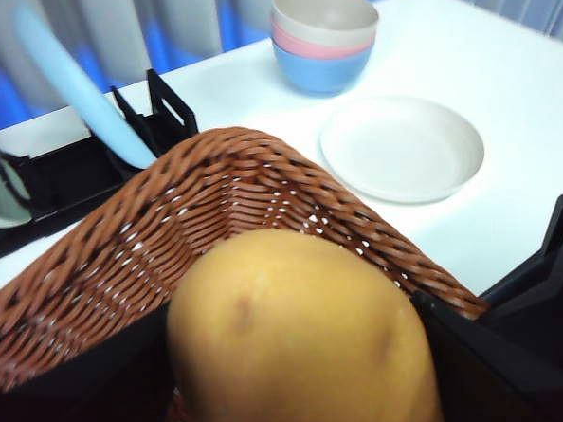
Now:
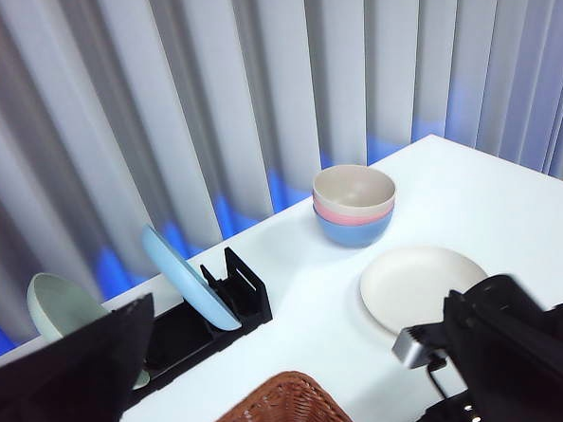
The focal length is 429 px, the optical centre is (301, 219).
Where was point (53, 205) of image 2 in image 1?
out of view
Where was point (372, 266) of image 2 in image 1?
[339, 114]
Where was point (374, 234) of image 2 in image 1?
[346, 78]
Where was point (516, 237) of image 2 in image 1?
[513, 99]
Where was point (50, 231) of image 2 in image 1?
out of view
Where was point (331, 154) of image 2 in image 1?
out of view
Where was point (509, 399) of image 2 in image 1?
on the gripper
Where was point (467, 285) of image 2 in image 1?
[452, 144]
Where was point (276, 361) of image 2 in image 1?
hidden
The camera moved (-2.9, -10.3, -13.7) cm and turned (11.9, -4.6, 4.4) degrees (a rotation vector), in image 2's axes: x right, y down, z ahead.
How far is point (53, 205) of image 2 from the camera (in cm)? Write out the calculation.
In image 1: out of view, so can't triangulate
Depth ≈ 65.1 cm
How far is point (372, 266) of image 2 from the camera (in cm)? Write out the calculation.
In image 1: (339, 114)
Lens distortion: small
Without the rotation = (339, 114) rotated by (-11.9, 4.6, -4.4) degrees = (368, 201)
Parallax in y = 201 − 266 = -65 px
Pixels from centre = 201 − 219 = -18 px
Depth = (focal length × move down − pixels from centre × move ahead) ÷ parallax = (429 × (-10.3) − (-18) × (-13.7)) ÷ (-65) = (-4418.7 − 246.6) ÷ (-65) = -4665.3 ÷ (-65) = 71.8 cm
